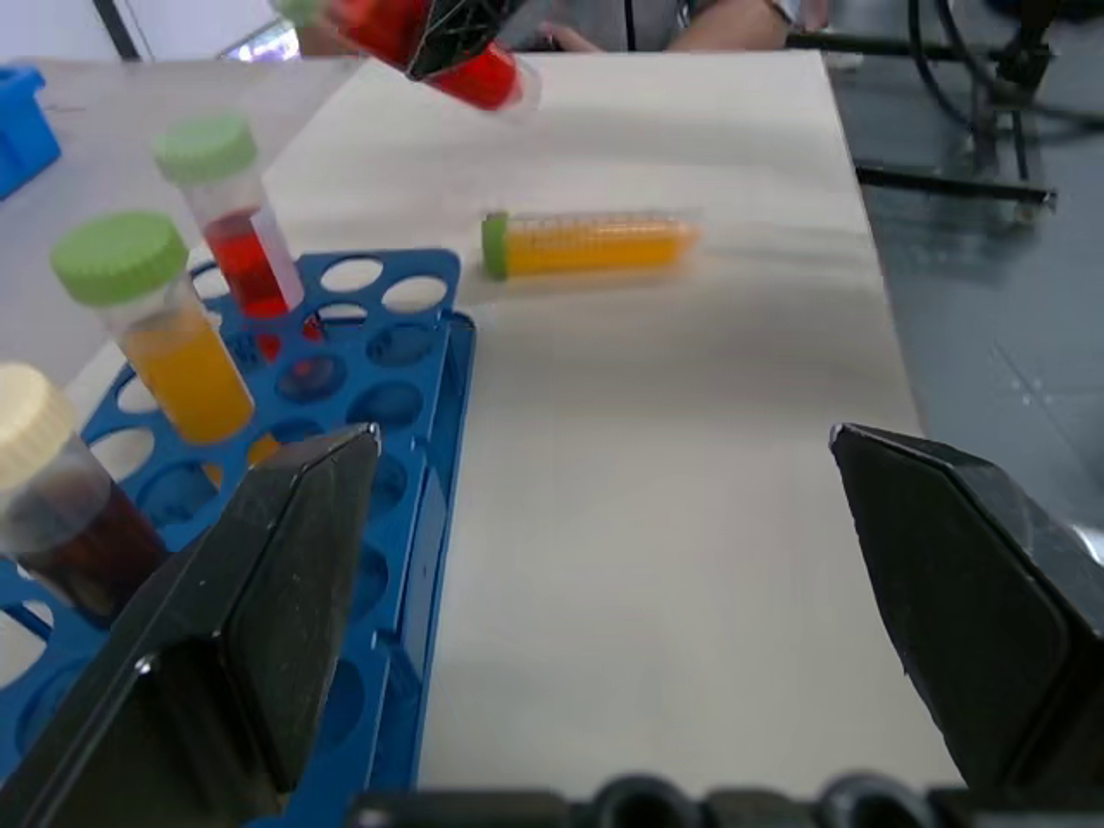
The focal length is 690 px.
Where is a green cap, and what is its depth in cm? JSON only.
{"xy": [116, 257], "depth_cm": 18.5}
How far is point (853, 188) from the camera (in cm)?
40.8
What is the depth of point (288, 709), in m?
0.068
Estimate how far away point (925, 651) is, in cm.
7.9
